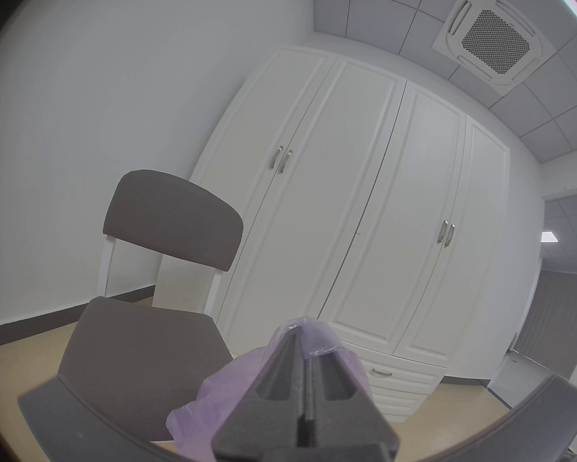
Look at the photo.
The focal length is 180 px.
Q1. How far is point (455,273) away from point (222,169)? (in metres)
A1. Approx. 1.175m

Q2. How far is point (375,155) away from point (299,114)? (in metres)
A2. Approx. 0.385m

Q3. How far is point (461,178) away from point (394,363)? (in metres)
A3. Approx. 0.938m

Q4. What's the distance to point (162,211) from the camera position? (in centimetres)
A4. Approx. 41.8cm

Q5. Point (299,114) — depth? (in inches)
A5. Approx. 29.2in

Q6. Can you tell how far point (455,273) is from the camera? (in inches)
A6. Approx. 23.7in

